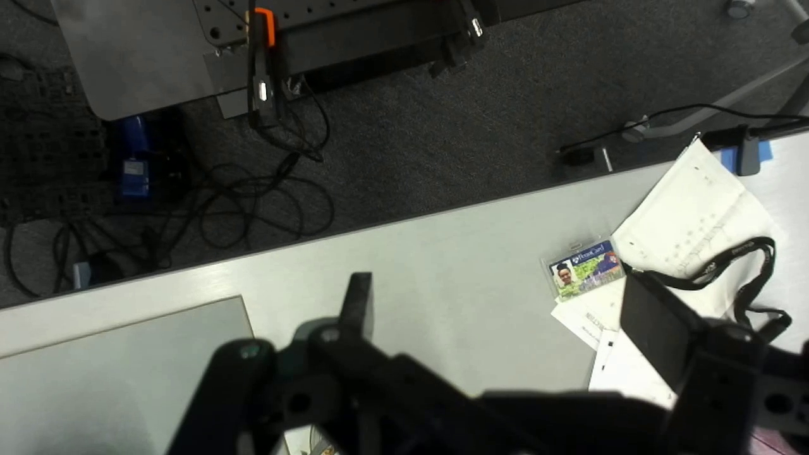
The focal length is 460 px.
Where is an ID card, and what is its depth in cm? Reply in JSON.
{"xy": [586, 268], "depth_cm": 60.6}
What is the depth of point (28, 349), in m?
0.538
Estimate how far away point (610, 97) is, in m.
1.293
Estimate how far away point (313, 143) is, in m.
1.208
